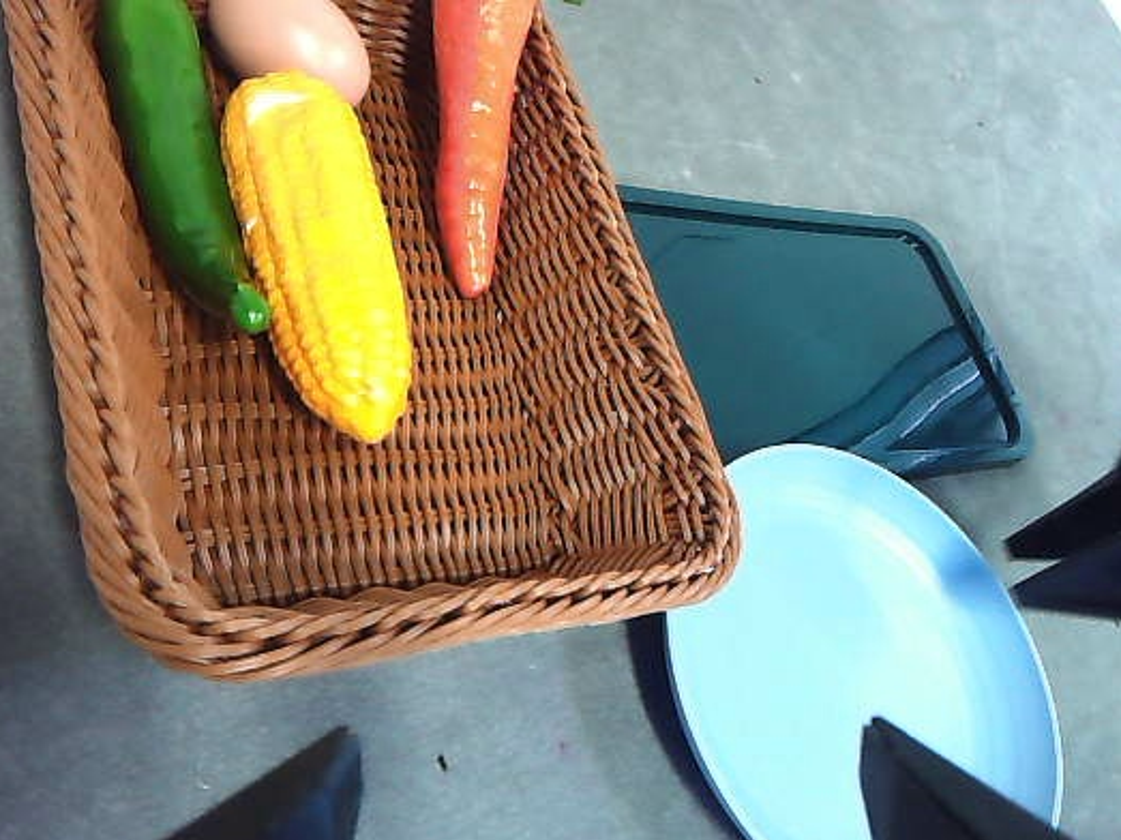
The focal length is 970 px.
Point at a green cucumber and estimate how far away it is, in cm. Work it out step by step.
Pixel: (176, 151)
Endpoints: (134, 179), (219, 157)
Size in pixels = √((219 − 134)² + (179 − 157)²) = 88 px
Actual size ≈ 2.7 cm
Distance from the camera = focal length × actual size / size in pixels = 970 × 2.7 / 88 = 29.8 cm
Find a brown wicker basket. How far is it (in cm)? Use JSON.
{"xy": [558, 459], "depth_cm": 36.5}
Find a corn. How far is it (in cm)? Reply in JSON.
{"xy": [322, 245], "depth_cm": 30.4}
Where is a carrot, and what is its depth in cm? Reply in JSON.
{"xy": [474, 129], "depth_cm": 37.3}
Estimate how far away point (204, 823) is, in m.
0.095
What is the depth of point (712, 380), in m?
0.451
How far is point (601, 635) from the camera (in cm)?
36.3
